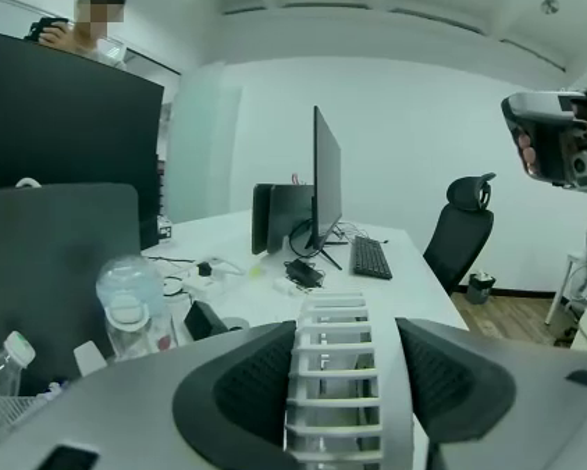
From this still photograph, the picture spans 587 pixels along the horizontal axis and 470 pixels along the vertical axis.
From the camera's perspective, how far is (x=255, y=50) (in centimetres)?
222.5

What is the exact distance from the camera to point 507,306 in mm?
1490

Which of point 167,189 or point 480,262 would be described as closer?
point 480,262

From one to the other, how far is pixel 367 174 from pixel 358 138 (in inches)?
15.74

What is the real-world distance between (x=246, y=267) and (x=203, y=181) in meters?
2.081

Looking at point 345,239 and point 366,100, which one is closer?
point 345,239

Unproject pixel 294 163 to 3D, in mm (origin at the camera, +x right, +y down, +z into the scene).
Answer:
(-9, -792, 2267)

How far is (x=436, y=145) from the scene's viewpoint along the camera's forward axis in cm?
166.9

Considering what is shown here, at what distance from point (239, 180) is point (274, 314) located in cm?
235.5

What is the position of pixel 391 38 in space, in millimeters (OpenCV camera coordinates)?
(989, -2242, 1616)

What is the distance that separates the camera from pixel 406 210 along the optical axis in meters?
1.917

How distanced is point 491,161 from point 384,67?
155.1 cm

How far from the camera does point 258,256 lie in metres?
0.742

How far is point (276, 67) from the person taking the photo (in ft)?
7.014

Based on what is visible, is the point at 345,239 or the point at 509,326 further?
the point at 509,326

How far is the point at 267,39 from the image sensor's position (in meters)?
2.139

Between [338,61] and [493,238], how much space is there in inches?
103.65

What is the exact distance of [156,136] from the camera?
42.0 cm

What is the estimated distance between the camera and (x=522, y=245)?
147.1cm

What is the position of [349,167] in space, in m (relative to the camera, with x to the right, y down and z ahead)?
(0.570, -0.705, 2.052)

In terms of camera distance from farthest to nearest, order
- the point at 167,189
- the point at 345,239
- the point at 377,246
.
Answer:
the point at 167,189
the point at 345,239
the point at 377,246

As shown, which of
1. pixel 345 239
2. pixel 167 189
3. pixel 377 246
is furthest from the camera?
pixel 167 189

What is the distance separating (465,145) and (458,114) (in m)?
0.339
